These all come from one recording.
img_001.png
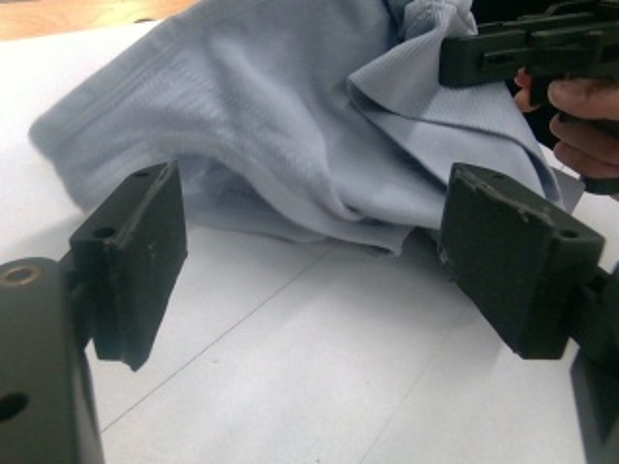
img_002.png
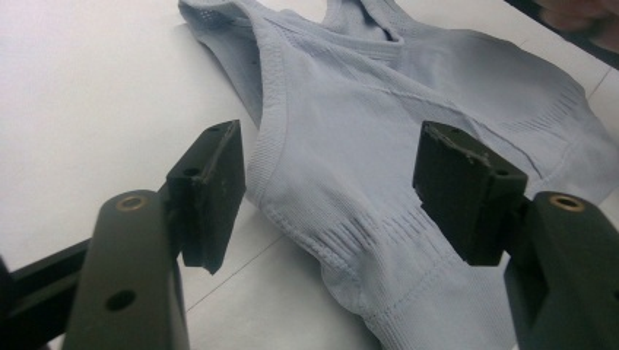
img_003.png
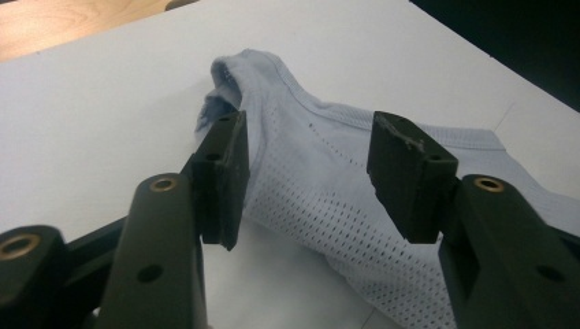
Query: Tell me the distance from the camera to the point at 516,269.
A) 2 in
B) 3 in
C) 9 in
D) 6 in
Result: A
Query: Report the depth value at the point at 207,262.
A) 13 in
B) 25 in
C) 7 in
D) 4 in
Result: C
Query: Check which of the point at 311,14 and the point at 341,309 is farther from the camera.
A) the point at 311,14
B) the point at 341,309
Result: A
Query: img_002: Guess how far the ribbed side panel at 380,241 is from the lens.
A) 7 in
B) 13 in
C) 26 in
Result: A
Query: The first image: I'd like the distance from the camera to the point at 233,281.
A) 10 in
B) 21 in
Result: A
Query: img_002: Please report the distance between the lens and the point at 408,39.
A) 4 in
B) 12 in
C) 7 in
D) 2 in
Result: B
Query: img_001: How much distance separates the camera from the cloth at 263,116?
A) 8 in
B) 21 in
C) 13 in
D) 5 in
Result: A
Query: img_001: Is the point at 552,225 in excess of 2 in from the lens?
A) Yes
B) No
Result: A
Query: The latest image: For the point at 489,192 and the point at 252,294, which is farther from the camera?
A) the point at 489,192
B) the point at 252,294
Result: B
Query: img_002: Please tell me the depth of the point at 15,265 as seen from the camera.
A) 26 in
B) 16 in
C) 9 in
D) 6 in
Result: D
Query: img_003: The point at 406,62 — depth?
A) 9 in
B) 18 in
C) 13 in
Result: C
